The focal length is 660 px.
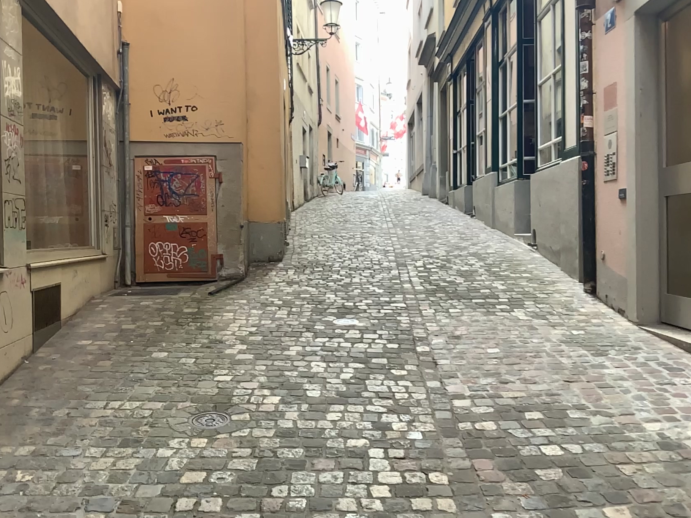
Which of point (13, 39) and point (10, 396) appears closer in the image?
point (10, 396)

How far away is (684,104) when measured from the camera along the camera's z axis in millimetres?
4411

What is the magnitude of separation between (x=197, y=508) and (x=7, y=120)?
96.0 inches

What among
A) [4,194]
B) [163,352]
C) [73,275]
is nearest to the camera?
[4,194]

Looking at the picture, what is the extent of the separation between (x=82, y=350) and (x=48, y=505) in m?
1.89

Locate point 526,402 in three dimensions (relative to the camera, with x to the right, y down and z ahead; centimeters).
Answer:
(88, 70, 324)

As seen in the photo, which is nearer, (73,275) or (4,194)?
(4,194)

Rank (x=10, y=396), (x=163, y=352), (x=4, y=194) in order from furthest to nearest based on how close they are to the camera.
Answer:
(x=163, y=352) > (x=4, y=194) > (x=10, y=396)

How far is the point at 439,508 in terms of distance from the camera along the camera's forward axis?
2.28 meters

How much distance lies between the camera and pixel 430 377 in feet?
11.9

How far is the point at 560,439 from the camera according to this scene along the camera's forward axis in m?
2.80

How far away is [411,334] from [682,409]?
1.81 m

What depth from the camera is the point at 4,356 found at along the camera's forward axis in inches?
135

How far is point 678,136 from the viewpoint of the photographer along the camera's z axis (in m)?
4.50

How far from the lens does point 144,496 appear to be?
2341 millimetres

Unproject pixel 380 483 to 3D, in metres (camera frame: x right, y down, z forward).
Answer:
(0.13, 0.82, 2.44)

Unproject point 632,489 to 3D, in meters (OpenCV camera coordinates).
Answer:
(1.01, 0.82, 2.38)

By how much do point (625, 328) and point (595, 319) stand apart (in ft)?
1.00

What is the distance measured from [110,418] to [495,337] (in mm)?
2518

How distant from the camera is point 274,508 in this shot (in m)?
2.26

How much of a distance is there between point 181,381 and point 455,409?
1.44 metres

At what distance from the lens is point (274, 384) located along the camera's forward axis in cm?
350
